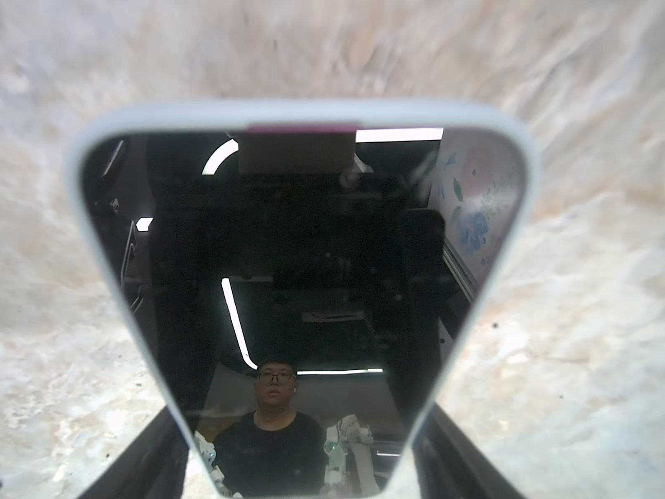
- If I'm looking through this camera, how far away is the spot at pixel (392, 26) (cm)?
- 6.5 centimetres
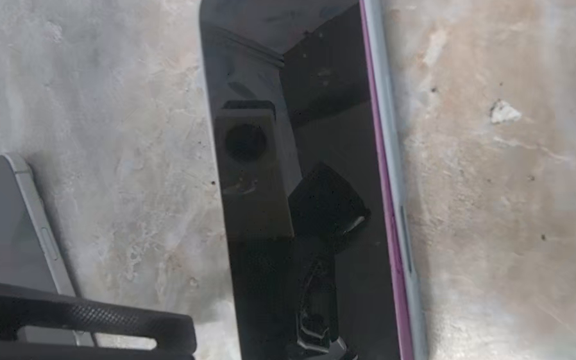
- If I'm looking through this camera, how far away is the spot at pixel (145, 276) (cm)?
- 23.2 centimetres
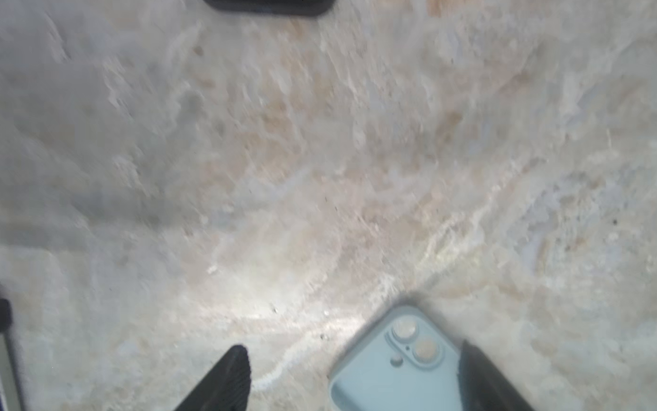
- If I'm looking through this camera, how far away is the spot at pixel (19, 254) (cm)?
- 21.0 centimetres
